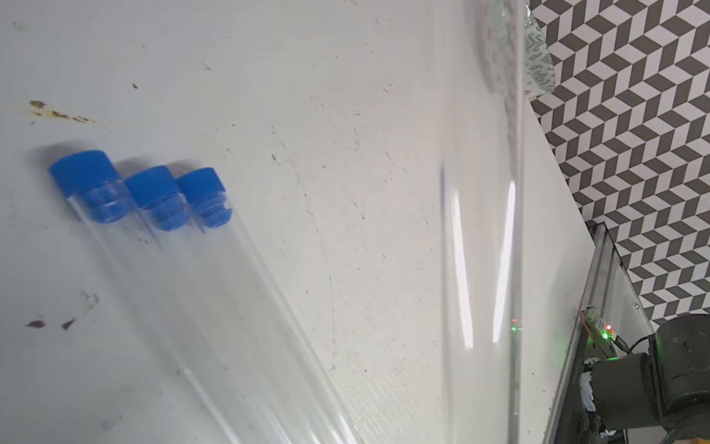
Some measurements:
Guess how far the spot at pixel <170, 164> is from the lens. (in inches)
around 7.3 inches
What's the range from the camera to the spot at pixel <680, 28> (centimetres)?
around 40.6 centimetres
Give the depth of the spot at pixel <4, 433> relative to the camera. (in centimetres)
around 13.4 centimetres
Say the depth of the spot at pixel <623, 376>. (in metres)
around 0.301 metres
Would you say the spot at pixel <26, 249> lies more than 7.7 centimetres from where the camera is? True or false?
true
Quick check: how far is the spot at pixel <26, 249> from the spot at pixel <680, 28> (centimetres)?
around 59.0 centimetres
